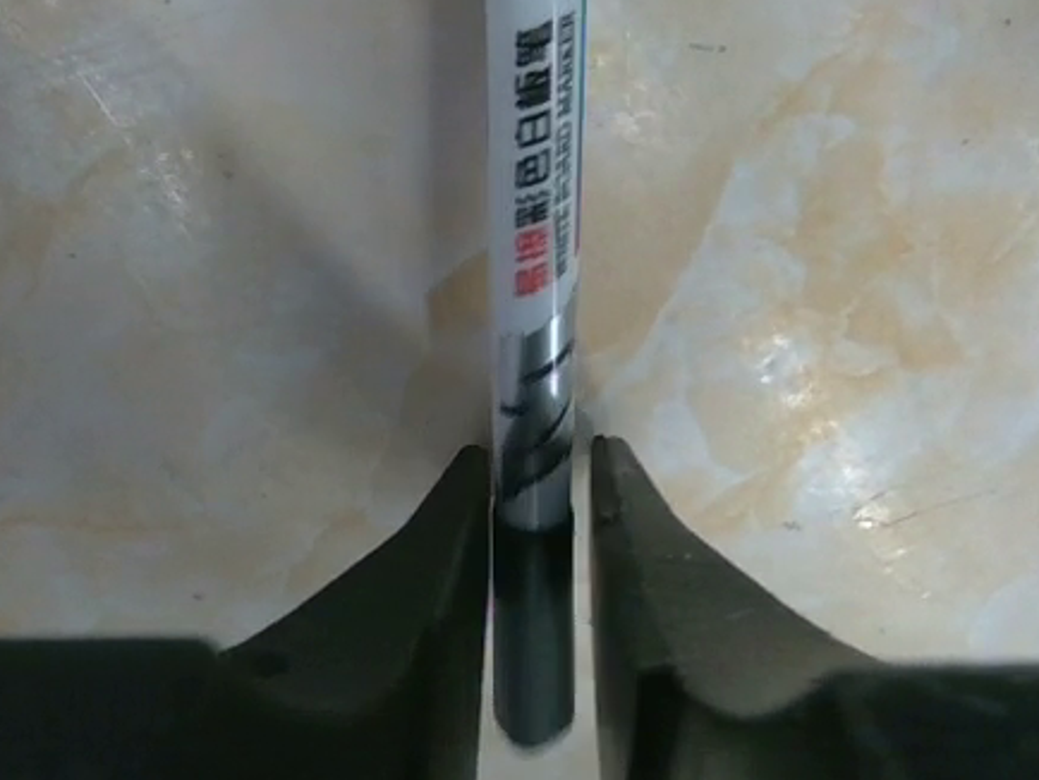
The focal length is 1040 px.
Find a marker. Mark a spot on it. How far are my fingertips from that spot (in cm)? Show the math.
Where the fingertips would meet: pixel (540, 465), depth ≈ 14.9 cm
Marker: pixel (520, 56), depth ≈ 10.8 cm
Ahead = object depth - fingertip depth = 10.8 - 14.9 = -4.1 cm
Right of the fingertips ≈ -0.2 cm
Down from the fingertips ≈ -4.8 cm
Total distance = √(ahead² + right² + down²) = √((-4.1)² + (-0.2)² + (-4.8)²) = 6.3 cm
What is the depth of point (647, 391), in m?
0.15
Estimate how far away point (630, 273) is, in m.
0.14
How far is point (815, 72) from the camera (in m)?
0.12
